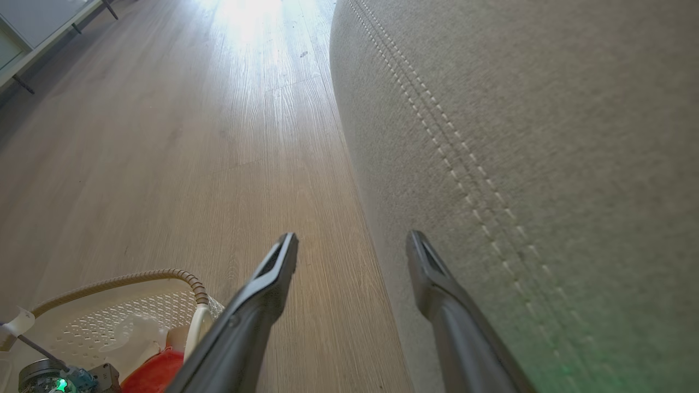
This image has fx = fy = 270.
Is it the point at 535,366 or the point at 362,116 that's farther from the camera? the point at 362,116
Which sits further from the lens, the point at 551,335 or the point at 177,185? the point at 177,185
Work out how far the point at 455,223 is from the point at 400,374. about 32.1 cm
